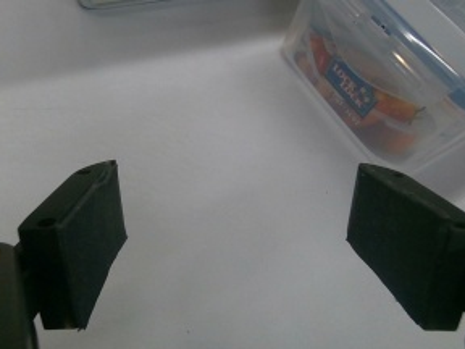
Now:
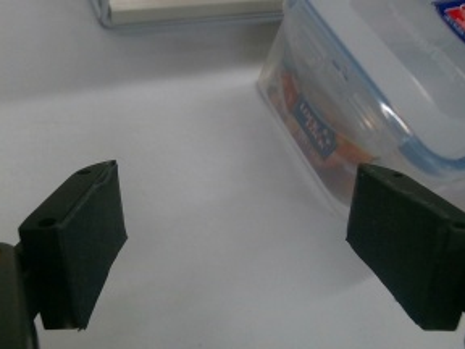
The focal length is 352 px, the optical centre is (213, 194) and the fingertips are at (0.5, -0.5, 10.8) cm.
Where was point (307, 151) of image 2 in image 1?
[343, 112]
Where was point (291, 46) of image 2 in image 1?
[322, 6]
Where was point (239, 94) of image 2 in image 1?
[262, 62]
